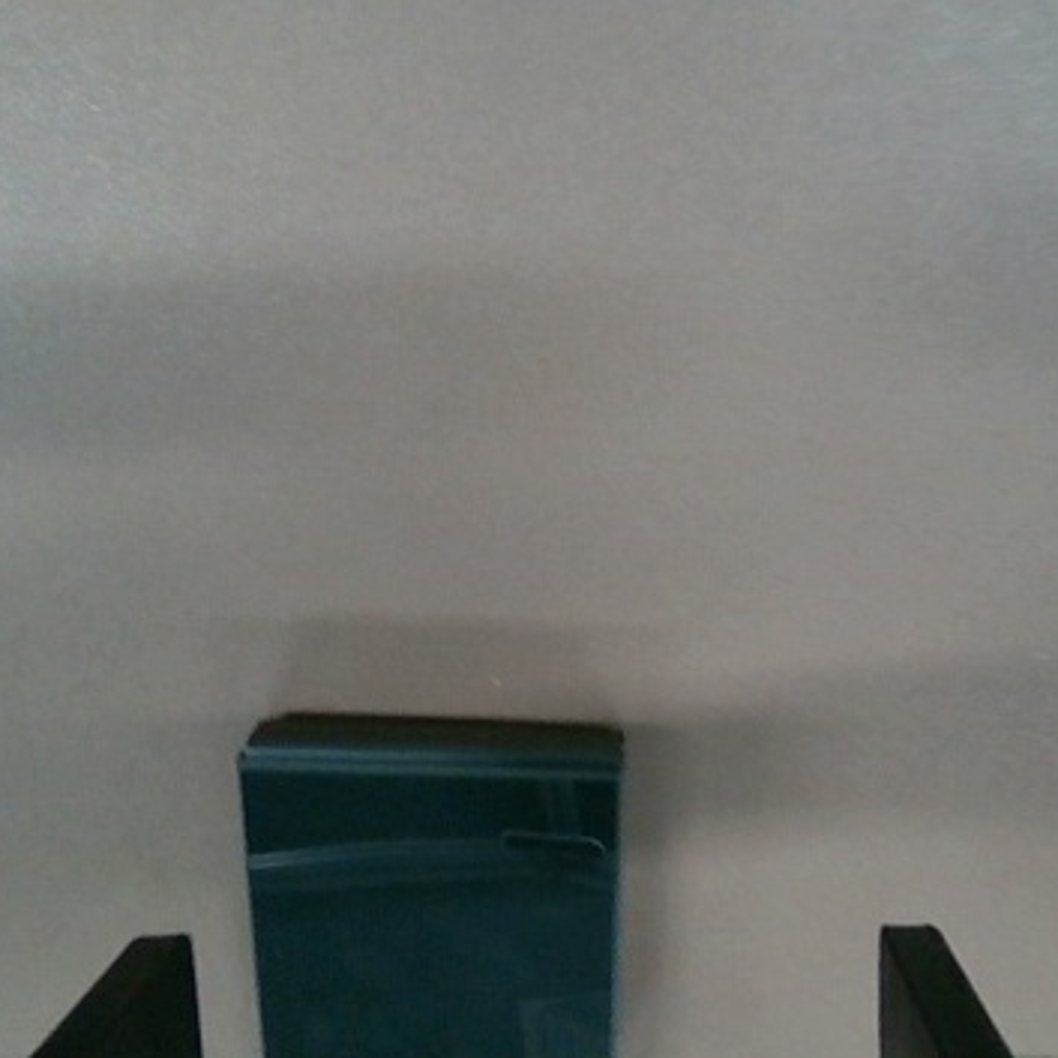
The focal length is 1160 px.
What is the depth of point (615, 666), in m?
0.219
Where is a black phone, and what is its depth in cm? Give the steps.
Pixel: (439, 918)
Edge pixels: (251, 915), (614, 925)
Size in the image = sqrt((614 - 251)^2 + (925 - 915)^2) = 363 px
Real size ≈ 6.7 cm
Depth = focal length * real size / size in the image = 1160 * 6.7 / 363 = 21.4 cm
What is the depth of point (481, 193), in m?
0.196
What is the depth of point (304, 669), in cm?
22.1
